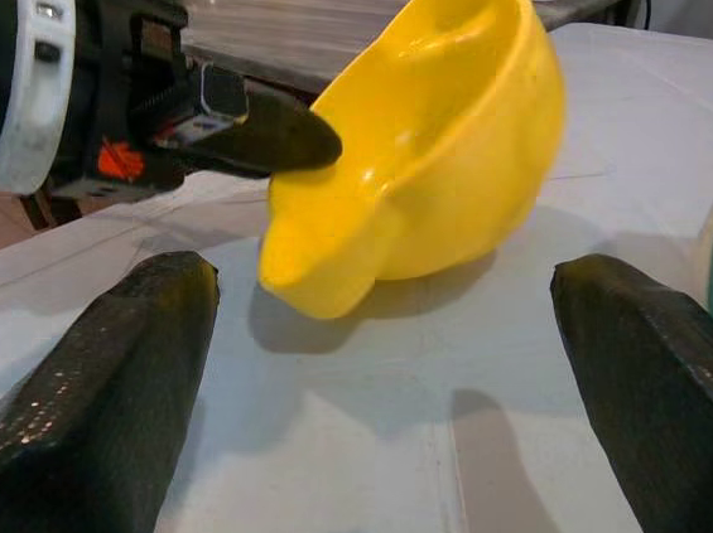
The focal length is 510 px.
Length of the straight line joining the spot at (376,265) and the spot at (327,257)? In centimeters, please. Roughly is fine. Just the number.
2
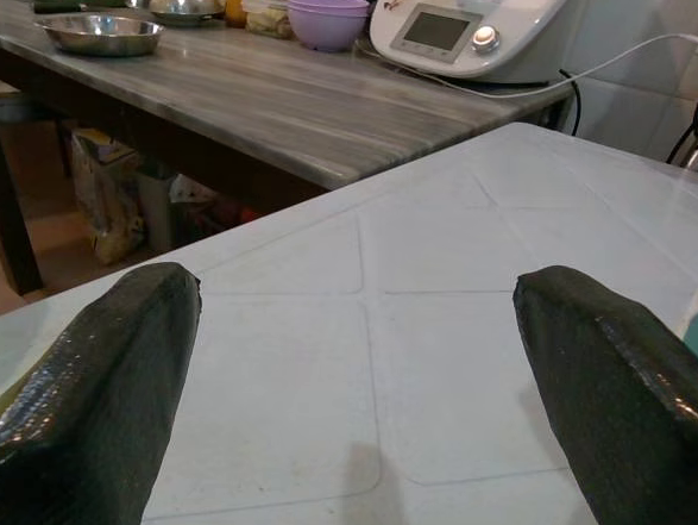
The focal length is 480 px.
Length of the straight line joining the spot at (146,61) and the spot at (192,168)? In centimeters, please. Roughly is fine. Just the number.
24
